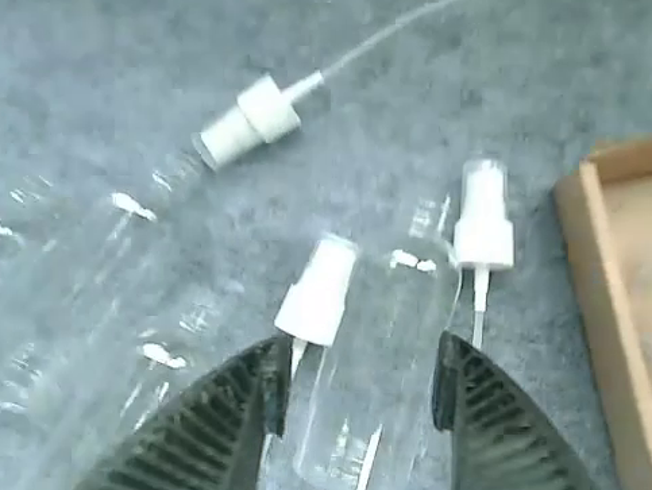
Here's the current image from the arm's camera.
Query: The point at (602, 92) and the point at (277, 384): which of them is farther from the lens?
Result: the point at (602, 92)
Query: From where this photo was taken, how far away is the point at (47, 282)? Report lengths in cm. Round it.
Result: about 26 centimetres
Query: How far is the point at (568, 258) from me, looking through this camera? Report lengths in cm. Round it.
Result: about 24 centimetres
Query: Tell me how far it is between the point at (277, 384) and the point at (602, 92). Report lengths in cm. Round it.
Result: about 20 centimetres
